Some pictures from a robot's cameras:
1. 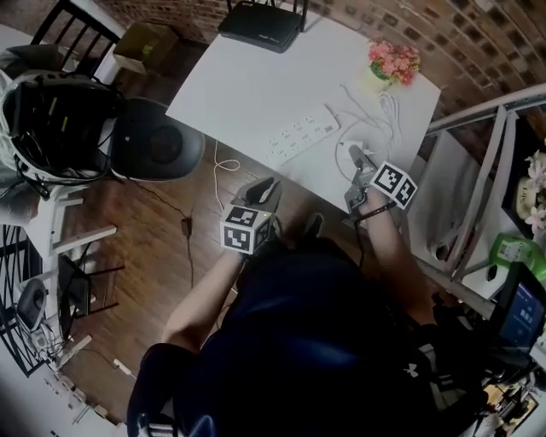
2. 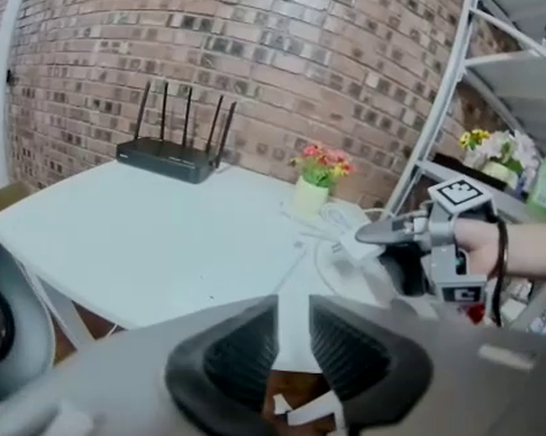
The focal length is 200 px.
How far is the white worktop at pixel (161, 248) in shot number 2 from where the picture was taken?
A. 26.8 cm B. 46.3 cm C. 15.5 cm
A

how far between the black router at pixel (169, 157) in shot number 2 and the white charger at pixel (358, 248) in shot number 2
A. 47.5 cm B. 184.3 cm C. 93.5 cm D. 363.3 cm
A

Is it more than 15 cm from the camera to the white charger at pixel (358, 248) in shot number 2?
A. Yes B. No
A

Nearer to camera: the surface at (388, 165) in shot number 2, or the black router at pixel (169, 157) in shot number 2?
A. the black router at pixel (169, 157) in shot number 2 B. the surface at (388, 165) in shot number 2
A

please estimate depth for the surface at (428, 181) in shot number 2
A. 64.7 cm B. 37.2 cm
A

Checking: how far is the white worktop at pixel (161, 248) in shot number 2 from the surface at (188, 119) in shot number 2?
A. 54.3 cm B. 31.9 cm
A

